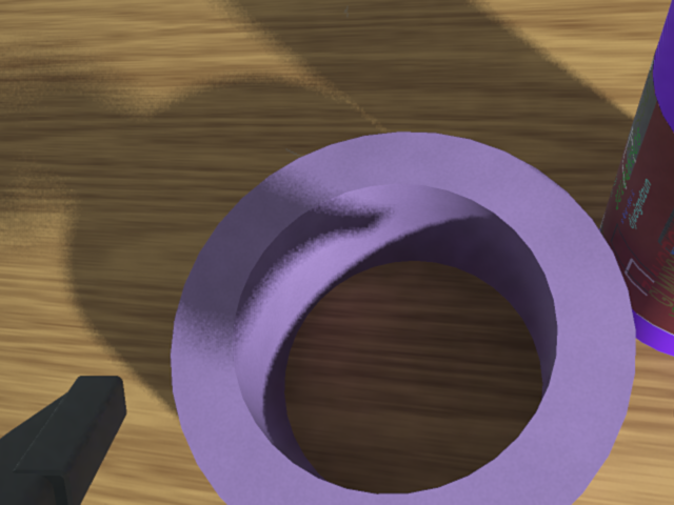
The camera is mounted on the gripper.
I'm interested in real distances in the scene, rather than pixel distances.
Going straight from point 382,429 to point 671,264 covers 90mm.
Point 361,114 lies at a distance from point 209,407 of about 129mm.
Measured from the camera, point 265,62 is 267mm away.
